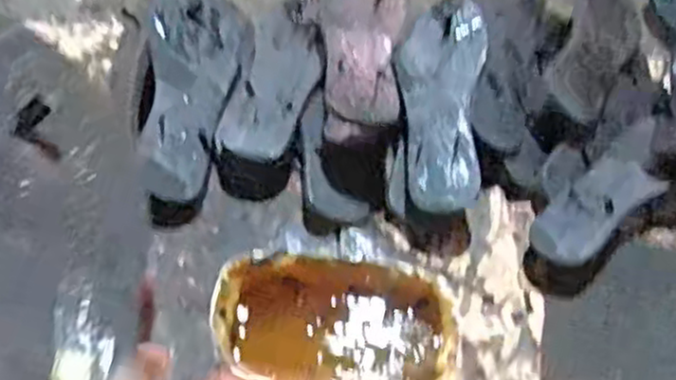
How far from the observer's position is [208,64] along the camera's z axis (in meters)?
0.76

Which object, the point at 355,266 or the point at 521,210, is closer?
the point at 355,266

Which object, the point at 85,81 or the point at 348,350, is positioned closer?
the point at 85,81

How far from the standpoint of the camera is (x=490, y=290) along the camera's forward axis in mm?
700

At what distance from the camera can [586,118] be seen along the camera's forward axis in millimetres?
721

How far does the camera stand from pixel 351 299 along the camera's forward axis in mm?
652

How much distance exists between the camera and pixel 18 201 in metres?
0.32

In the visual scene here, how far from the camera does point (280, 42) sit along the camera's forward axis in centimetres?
78.6

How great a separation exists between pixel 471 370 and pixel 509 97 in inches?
10.54

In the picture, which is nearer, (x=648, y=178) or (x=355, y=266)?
(x=355, y=266)

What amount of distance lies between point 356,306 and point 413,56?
0.25 m

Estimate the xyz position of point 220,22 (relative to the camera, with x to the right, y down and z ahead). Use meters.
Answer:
(-0.119, -0.170, 0.780)

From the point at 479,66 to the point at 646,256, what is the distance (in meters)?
0.24

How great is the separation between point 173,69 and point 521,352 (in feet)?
1.40

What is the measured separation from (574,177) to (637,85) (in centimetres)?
13.9

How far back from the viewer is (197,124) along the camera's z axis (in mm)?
739

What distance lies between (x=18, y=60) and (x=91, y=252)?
0.09 meters

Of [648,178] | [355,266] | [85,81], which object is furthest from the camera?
[648,178]

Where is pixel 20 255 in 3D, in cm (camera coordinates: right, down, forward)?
(-12.7, 2.7, 30.6)

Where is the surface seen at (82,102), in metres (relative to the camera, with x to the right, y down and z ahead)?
(-0.116, -0.039, 0.352)

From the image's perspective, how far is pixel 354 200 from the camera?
727 mm

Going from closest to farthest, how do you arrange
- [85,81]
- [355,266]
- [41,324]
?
[41,324]
[85,81]
[355,266]

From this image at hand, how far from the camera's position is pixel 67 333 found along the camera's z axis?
30.2 centimetres
